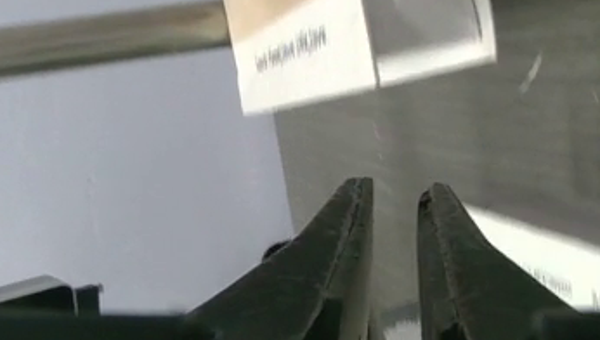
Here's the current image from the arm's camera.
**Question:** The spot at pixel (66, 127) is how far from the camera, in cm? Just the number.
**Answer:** 74.8

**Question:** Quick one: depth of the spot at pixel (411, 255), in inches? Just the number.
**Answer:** 19.2

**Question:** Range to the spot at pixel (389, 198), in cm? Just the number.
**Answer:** 50.0

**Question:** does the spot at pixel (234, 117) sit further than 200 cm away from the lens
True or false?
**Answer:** False.

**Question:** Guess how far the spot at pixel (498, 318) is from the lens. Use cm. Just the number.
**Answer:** 7.9

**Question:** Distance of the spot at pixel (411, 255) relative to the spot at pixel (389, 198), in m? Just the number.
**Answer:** 0.041

